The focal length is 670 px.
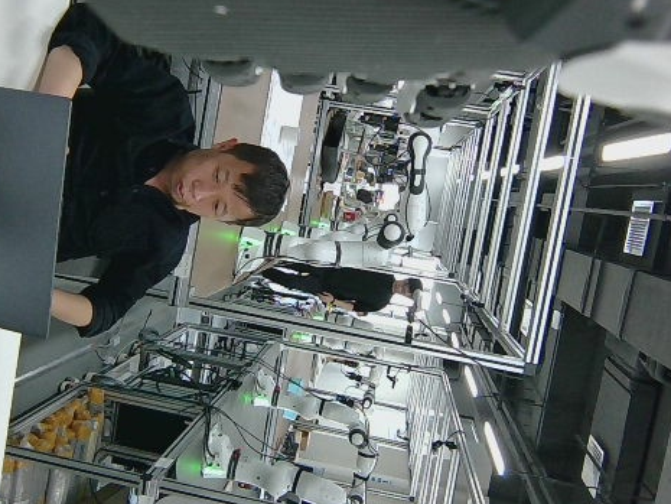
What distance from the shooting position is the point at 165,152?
130.4cm

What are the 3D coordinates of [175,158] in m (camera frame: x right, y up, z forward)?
(-0.318, 0.186, 1.307)

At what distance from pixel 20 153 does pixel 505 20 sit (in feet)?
2.885

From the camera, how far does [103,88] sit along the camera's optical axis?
3.979 feet

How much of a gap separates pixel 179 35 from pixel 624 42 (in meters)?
0.060

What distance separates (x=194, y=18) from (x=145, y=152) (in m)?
1.249

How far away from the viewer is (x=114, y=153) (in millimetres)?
1259

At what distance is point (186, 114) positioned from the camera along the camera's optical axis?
133.7 cm

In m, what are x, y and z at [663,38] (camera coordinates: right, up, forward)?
(0.040, 0.026, 0.083)

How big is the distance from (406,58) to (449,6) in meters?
0.014

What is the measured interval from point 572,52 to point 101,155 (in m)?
1.273

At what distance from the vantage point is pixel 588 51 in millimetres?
87

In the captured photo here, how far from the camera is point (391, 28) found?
91mm

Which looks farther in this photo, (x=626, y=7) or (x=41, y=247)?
(x=41, y=247)

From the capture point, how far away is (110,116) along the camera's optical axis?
1258mm

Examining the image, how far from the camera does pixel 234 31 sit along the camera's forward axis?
0.094 m

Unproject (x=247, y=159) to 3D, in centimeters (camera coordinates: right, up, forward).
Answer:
(-16.5, 17.3, 124.0)

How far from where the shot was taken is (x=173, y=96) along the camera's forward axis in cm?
129.3
